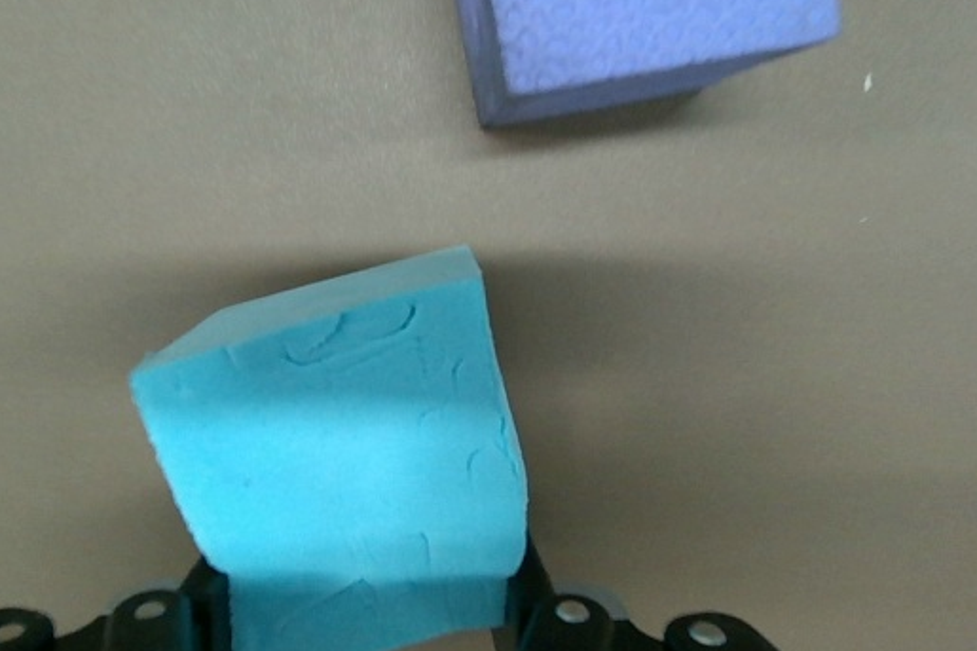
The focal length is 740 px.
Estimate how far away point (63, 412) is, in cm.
19.7
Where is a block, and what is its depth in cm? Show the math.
Pixel: (331, 426)
Edge pixels: (183, 514), (513, 425)
Size in the image = √((513 - 183)² + (514 - 425)²) = 342 px
Actual size ≈ 5.7 cm
Depth = focal length × actual size / size in the image = 740 × 5.7 / 342 = 12.3 cm
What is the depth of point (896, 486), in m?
0.20
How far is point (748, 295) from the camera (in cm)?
19.5
